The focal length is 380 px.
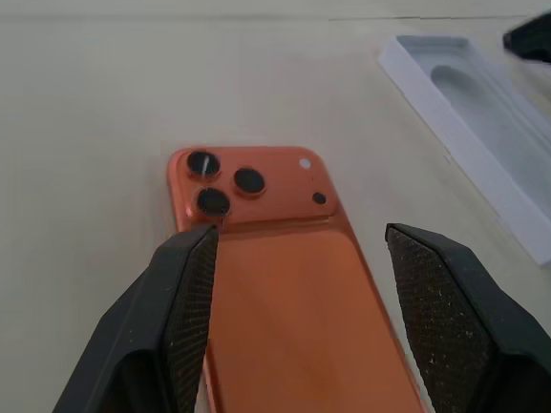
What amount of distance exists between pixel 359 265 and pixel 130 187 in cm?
10.3

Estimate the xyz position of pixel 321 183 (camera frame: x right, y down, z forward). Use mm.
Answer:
(21, -11, 178)

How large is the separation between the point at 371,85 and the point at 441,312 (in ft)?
0.743

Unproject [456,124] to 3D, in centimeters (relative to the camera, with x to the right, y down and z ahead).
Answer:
(11.7, -5.3, 24.3)

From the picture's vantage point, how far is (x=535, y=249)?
0.224 meters

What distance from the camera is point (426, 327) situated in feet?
0.260

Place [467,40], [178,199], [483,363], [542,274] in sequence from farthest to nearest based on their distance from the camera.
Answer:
[467,40], [542,274], [178,199], [483,363]

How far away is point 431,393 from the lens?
0.251 feet

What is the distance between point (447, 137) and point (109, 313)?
248mm

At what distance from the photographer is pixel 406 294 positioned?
9.2cm

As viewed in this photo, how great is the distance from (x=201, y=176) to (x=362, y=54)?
0.196 meters

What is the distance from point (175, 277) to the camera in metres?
0.069

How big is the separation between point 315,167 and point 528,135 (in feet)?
0.680

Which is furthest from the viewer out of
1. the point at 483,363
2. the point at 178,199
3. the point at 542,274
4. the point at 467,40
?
the point at 467,40

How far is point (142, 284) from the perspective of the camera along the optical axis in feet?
0.224

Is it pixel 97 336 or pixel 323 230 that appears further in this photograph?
pixel 323 230

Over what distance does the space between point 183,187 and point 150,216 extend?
0.76 inches

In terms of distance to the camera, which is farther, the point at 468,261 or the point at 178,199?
the point at 178,199

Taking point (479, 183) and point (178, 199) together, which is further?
point (479, 183)

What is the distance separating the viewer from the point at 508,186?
8.96 inches

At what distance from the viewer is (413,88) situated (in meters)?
0.267

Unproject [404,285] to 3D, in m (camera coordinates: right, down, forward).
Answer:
(0.032, 0.020, 0.094)

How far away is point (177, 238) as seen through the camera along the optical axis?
85 mm
